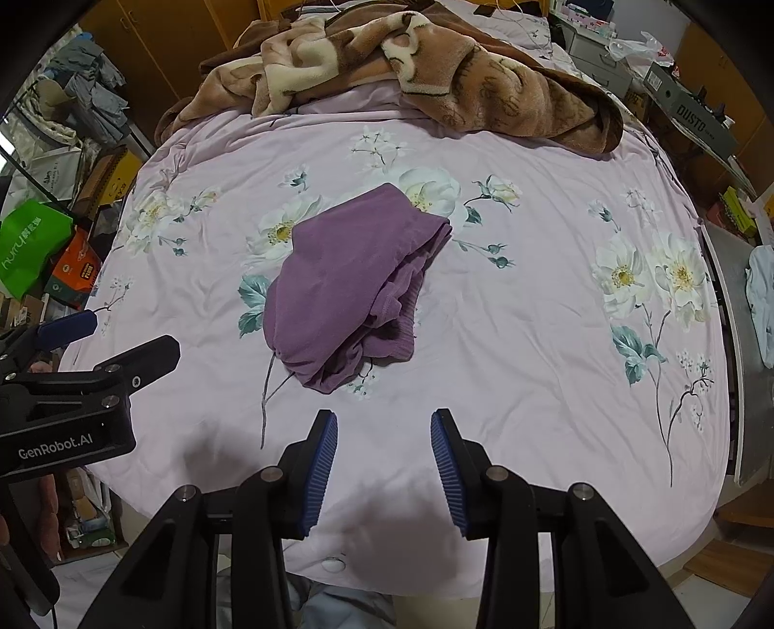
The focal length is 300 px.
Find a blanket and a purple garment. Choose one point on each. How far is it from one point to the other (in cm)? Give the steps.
Blanket: pixel (447, 86), depth ≈ 39.7 cm
Purple garment: pixel (342, 298), depth ≈ 32.1 cm
Offset across the image ≈ 45.6 cm
Depth offset = 39.7 - 32.1 = 7.6 cm
Straight-line distance = √(offset across the image² + depth offset²) = √(45.6² + 7.6²) = 46.2 cm
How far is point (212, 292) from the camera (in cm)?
44.1
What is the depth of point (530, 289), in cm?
39.3
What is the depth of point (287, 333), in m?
0.33
